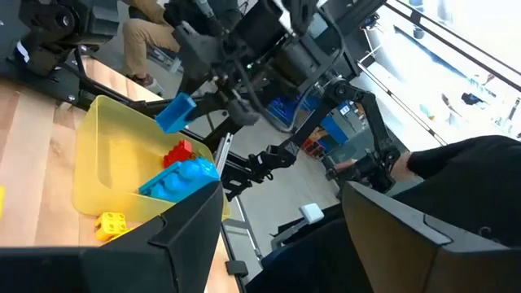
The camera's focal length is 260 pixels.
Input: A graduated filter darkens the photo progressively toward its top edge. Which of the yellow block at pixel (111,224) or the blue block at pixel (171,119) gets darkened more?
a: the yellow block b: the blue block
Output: b
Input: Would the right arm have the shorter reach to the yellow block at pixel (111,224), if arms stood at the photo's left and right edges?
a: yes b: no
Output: b
